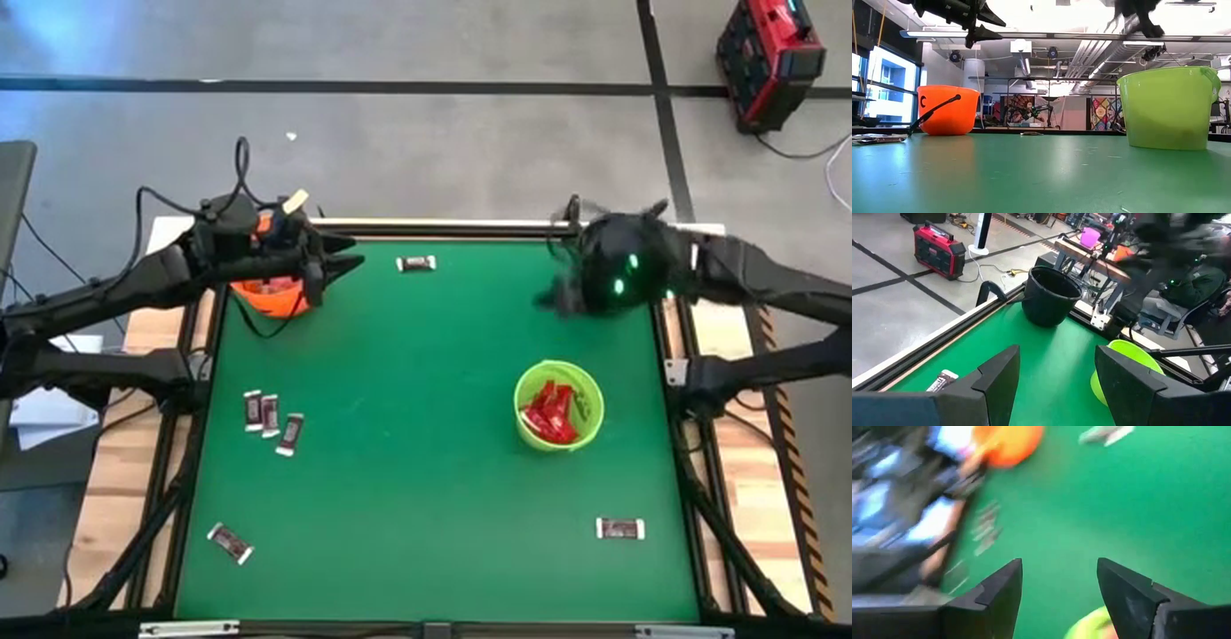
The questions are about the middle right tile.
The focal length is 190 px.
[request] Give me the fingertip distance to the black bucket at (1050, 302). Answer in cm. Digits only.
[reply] 42.7
